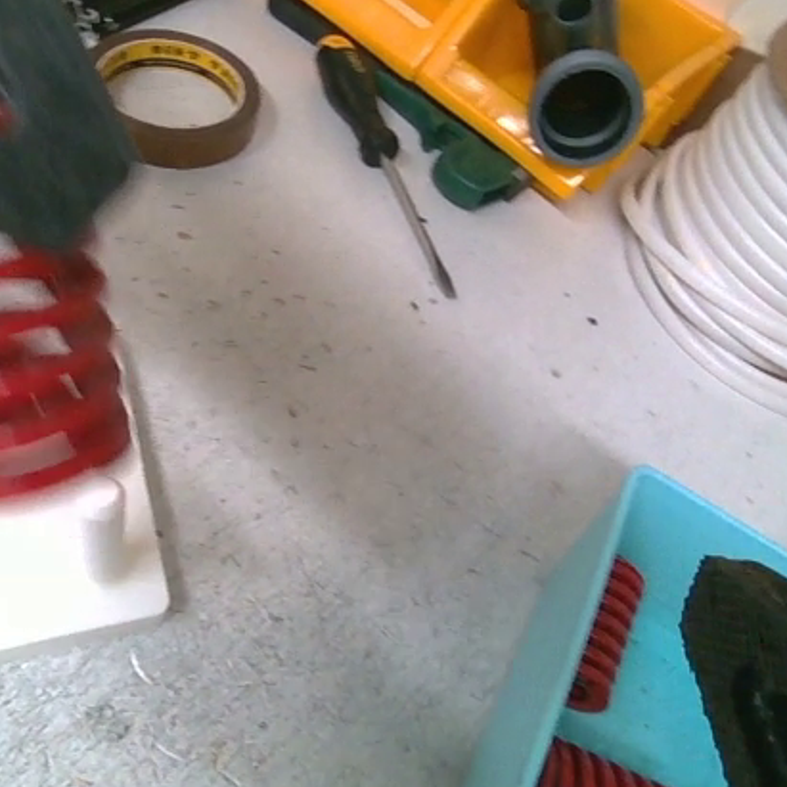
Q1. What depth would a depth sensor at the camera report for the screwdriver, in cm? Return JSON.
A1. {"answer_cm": 43.4}

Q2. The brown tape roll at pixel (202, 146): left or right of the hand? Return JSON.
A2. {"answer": "left"}

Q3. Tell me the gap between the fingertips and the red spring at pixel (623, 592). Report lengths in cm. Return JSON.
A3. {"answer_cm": 21.6}

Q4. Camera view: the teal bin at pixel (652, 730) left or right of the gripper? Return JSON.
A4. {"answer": "right"}

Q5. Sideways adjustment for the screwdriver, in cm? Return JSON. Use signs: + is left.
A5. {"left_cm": -1.6}

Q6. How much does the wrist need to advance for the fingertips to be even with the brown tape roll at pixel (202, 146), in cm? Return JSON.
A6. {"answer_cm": 32.3}

